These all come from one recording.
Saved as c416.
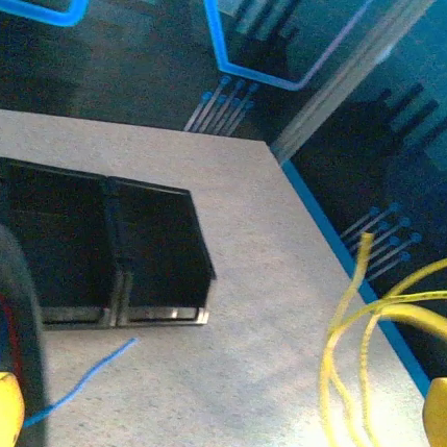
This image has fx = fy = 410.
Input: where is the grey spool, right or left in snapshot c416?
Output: left
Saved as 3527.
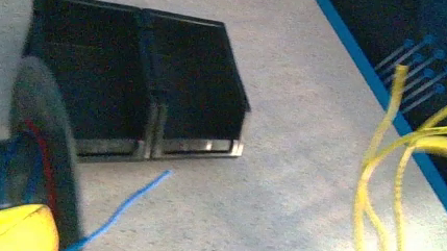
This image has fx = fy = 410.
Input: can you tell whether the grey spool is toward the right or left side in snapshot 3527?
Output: left
